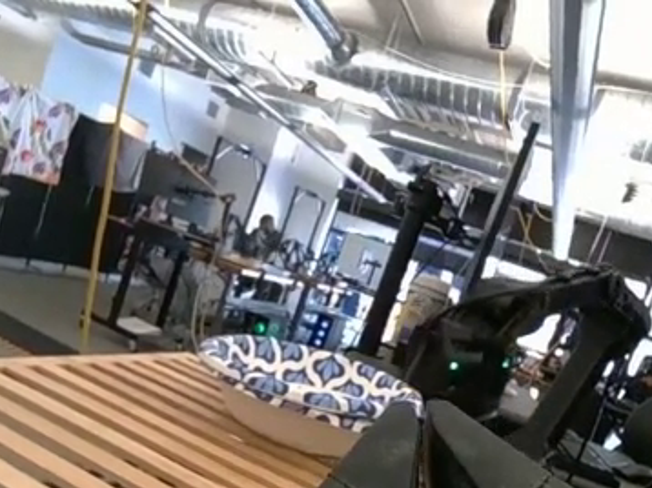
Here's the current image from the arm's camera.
How far are you from the blue-rimmed bowl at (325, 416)? Measure from the fingertips. In centimeters, please. Just the number.
31.4

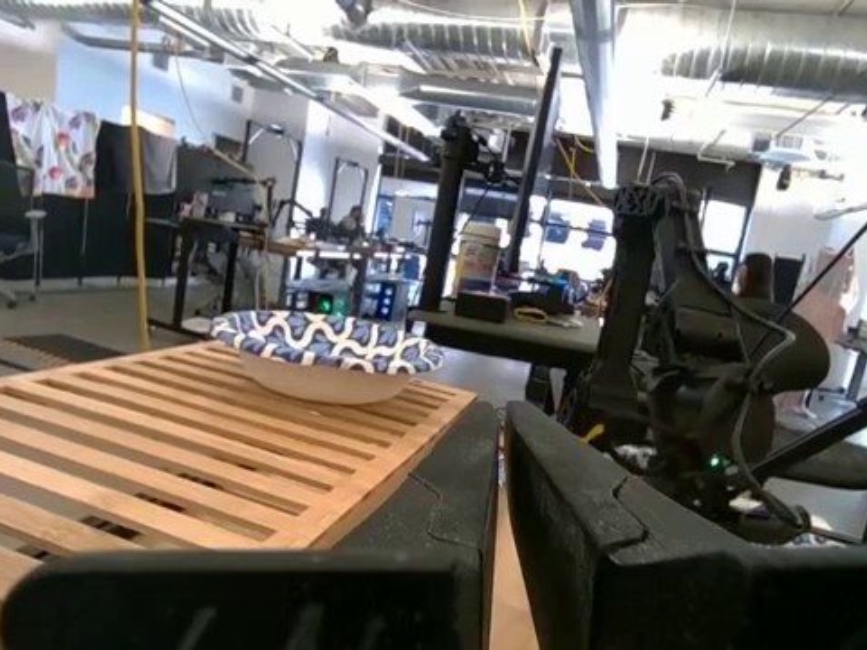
How far are you from the blue-rimmed bowl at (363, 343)? Measure from the fingertips. In centimeters, please. Just the number.
42.4

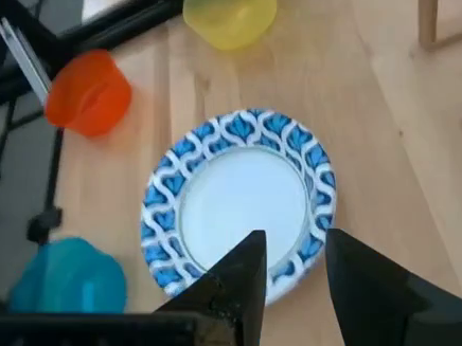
How far are you from the blue-patterned bowl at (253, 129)? Measure from the fingertips. In centimeters, please. Just the number.
23.0

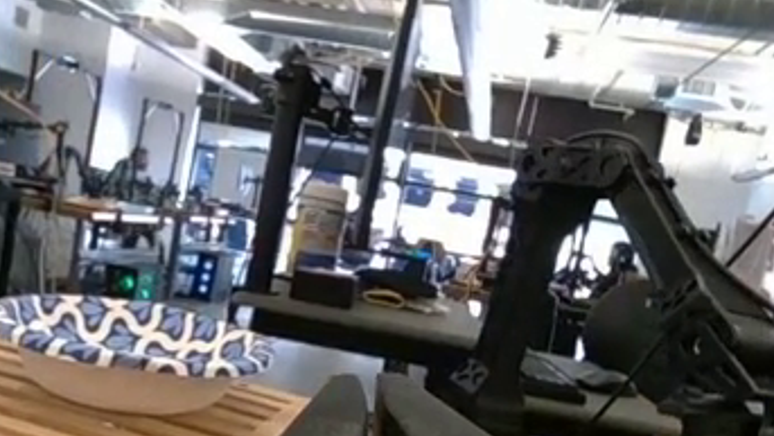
How far are you from the blue-rimmed bowl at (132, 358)? Measure from the fingertips. In centimeters, please. Just the number.
29.9

